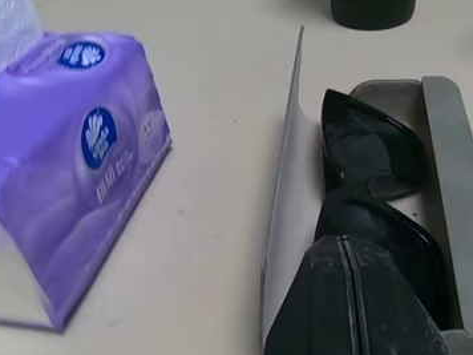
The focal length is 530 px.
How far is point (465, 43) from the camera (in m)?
0.343
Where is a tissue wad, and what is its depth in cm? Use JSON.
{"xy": [7, 206], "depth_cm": 16.3}
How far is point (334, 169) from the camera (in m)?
0.220
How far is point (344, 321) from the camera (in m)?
0.088
